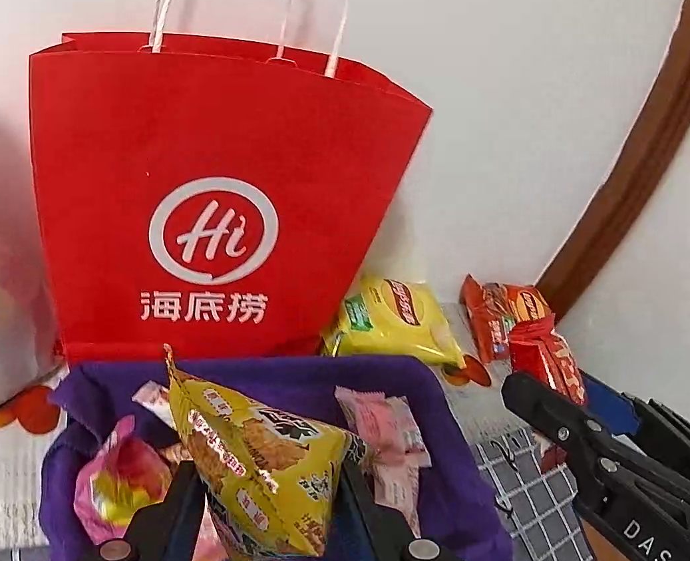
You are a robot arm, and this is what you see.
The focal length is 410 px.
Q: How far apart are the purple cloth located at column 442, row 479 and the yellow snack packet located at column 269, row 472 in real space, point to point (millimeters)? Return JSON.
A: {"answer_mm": 294}
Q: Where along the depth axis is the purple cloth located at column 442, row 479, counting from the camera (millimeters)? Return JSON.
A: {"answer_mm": 327}
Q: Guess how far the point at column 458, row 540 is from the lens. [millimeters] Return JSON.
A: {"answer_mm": 284}
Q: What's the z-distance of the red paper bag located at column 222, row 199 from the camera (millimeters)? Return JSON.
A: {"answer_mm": 238}
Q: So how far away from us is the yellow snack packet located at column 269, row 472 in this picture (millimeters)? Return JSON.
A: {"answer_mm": 85}
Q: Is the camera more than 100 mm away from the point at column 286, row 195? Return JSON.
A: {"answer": true}
